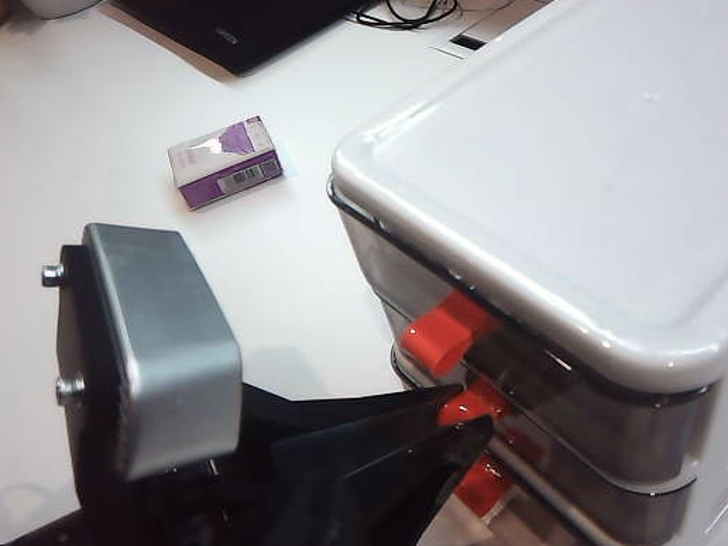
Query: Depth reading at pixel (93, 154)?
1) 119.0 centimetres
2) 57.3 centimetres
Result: 2
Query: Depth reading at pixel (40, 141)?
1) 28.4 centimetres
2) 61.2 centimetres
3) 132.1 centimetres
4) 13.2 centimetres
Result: 2
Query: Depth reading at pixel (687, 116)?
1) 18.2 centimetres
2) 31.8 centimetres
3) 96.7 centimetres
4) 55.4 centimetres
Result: 1
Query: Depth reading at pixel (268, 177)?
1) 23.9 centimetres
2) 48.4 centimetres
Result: 2
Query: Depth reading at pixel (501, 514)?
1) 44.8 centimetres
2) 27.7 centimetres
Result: 2
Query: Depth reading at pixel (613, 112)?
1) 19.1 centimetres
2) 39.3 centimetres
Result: 1
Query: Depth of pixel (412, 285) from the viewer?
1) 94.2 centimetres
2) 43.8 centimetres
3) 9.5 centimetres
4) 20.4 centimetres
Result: 4
